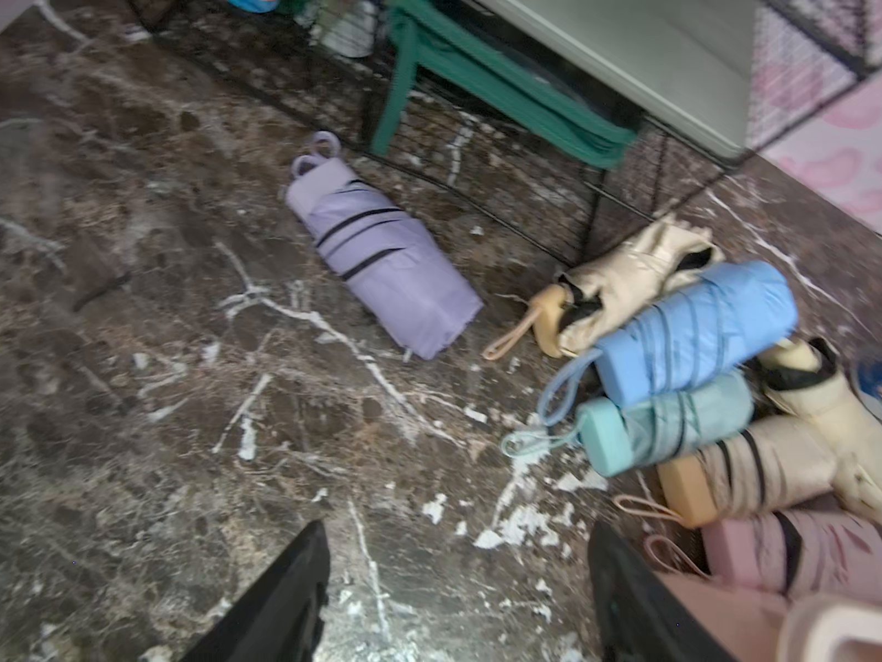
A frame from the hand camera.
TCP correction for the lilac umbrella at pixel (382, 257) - left by 5.2 cm and up by 1.3 cm
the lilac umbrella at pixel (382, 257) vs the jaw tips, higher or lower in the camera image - higher
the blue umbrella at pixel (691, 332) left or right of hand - right
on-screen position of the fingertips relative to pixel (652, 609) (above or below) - above
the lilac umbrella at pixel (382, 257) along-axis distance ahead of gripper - 19.1 cm
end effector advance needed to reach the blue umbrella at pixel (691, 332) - 18.3 cm
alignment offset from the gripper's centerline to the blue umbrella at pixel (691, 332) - right by 17.5 cm and down by 3.8 cm
